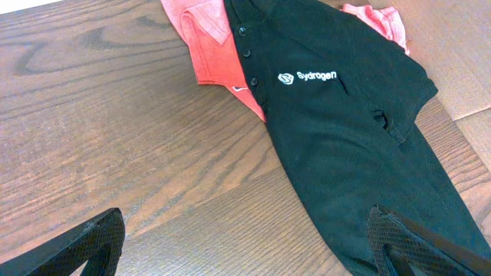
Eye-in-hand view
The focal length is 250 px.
Along the line the hand is pointing, how far ahead of the fingertips does the black polo shirt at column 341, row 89 lie? 282 mm
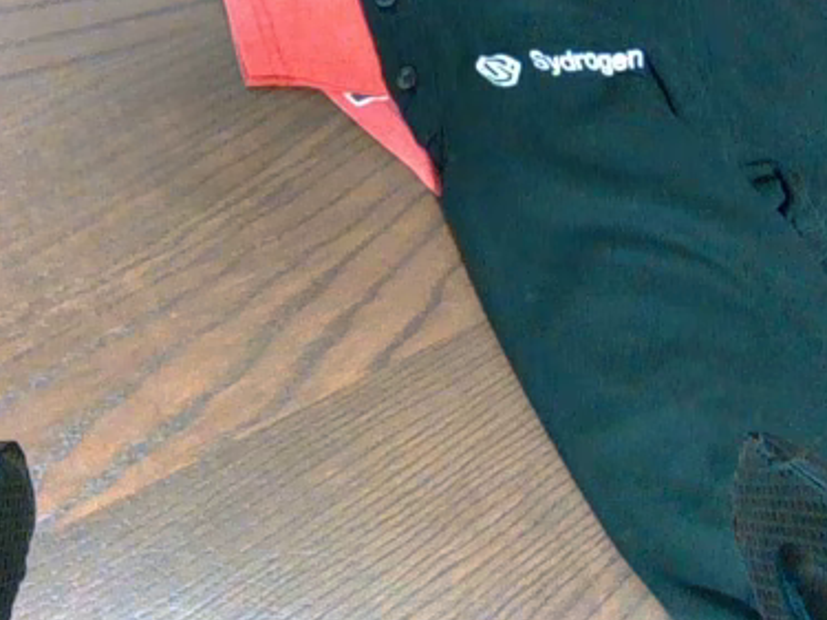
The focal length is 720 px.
Along the line the hand is pointing, how far ahead of the fingertips does the black polo shirt at column 658, row 100 lie? 282 mm
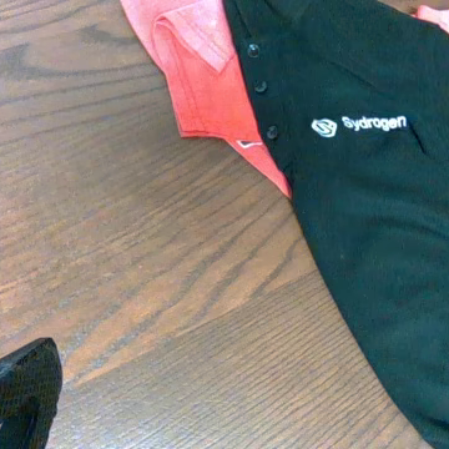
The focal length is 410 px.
Along the line the hand is pointing, how far ahead of the fingertips does the black polo shirt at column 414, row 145 lie? 281 mm
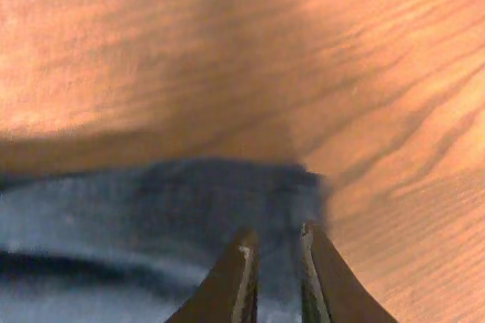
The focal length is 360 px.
Along the line the hand is pointing, how far ahead of the fingertips does the navy cloth at column 91, row 246 lie? 46 mm
